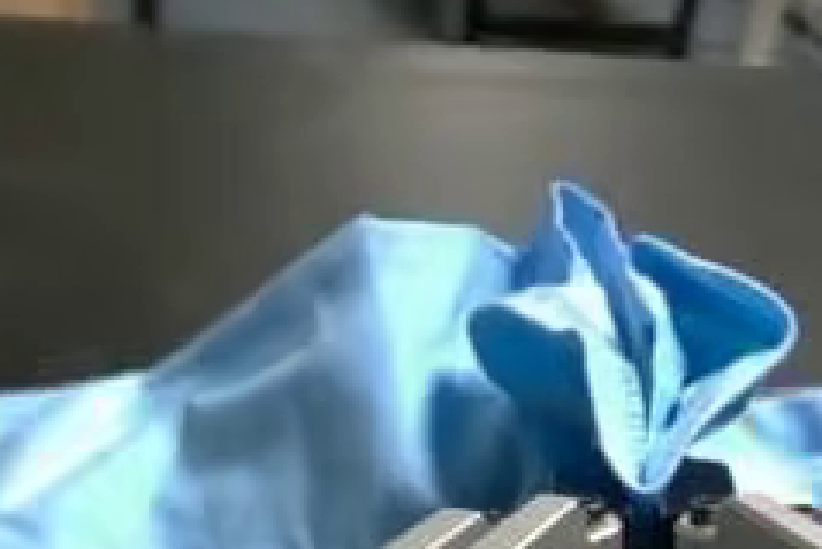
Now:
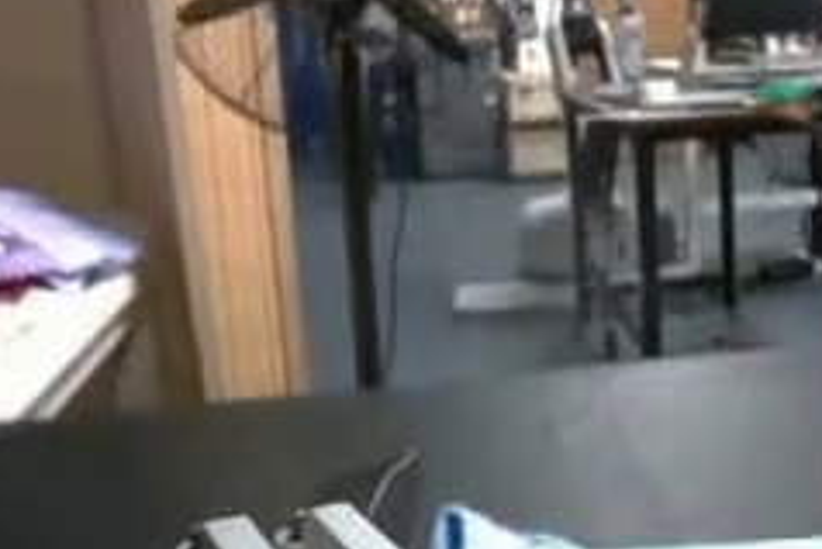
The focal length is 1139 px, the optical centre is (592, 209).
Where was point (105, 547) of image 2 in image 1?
out of view
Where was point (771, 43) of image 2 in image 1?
out of view
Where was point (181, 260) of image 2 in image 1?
out of view
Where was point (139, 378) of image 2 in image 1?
out of view
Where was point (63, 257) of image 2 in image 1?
out of view
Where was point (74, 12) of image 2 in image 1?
out of view
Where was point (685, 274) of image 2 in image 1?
out of view
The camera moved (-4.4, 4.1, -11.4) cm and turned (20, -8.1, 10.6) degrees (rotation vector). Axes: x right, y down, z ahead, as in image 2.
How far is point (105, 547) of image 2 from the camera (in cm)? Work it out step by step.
In image 1: out of view, so can't triangulate
Depth ≈ 51.9 cm
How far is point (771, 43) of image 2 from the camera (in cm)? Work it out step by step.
In image 1: out of view, so can't triangulate
Depth ≈ 415.9 cm
